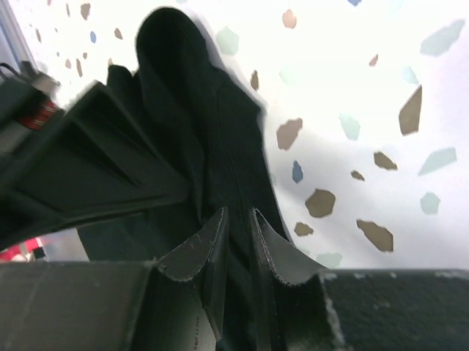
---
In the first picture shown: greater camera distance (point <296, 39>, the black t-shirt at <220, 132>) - The black t-shirt at <220, 132>.
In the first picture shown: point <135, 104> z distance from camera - 21.0 centimetres.
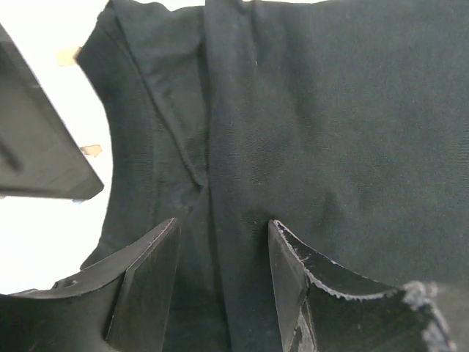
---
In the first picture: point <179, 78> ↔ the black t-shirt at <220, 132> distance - 4.7 centimetres.
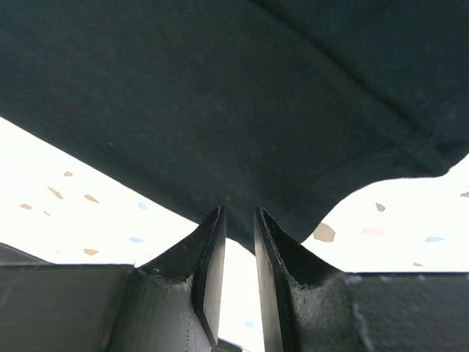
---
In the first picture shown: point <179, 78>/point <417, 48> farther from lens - Point <179, 78>.
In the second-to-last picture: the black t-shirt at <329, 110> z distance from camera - 15.9 centimetres.
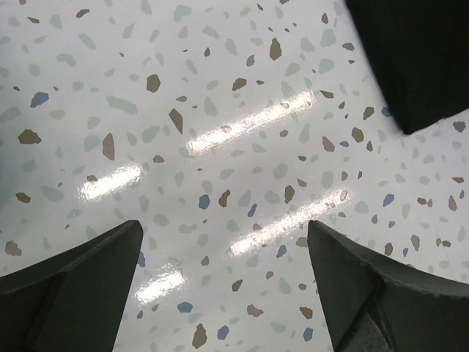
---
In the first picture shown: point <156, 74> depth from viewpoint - 18.3 centimetres.
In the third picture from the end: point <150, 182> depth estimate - 16.7 centimetres.
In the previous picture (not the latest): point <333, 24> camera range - 11.2 centimetres.
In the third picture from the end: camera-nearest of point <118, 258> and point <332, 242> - Point <118, 258>.
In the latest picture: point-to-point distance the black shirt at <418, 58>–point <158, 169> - 33.9 centimetres.
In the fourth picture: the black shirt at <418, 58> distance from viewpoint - 34.8 centimetres.
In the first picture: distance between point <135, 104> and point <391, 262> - 19.1 centimetres.
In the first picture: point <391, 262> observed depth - 13.4 centimetres.
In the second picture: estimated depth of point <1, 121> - 9.6 centimetres.
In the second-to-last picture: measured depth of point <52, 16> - 13.7 centimetres.
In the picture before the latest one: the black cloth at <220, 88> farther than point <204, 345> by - 6.5 centimetres.
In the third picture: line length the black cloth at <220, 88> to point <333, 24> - 5.5 centimetres.
